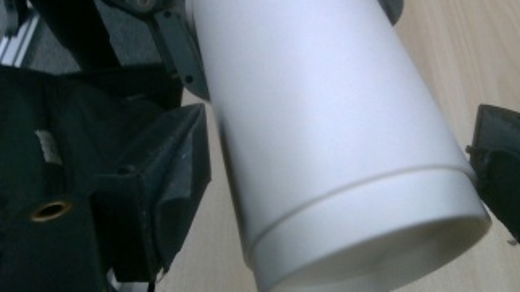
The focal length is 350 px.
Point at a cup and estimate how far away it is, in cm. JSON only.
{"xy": [320, 105], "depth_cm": 7.1}
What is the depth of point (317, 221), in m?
0.062
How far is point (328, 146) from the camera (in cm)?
6.7
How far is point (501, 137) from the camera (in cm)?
8.2
